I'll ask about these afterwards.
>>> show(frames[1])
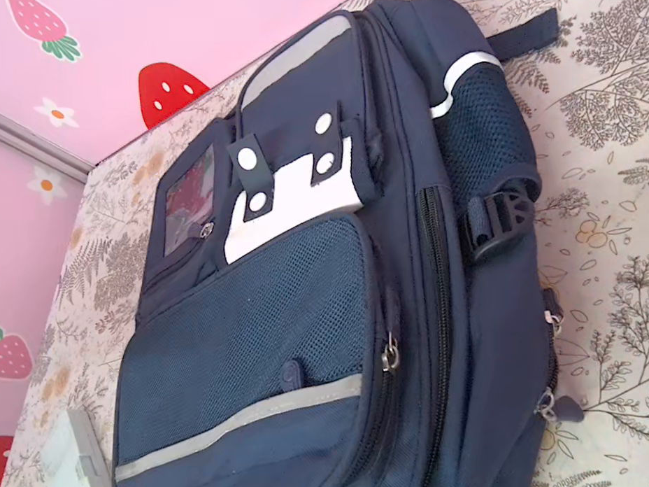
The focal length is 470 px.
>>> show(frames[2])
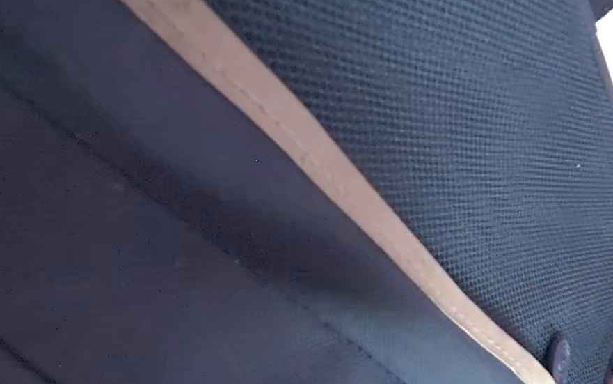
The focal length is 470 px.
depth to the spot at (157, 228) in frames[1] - 480 mm
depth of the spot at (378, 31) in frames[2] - 87 mm
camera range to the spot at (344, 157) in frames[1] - 307 mm
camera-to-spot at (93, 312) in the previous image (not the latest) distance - 648 mm
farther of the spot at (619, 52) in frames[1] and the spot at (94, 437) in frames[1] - the spot at (94, 437) in frames[1]
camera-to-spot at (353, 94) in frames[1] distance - 332 mm
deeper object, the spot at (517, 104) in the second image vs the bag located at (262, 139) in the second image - the spot at (517, 104) in the second image
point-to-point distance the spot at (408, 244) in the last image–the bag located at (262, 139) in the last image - 40 mm
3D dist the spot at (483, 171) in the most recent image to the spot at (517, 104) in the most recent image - 20 mm
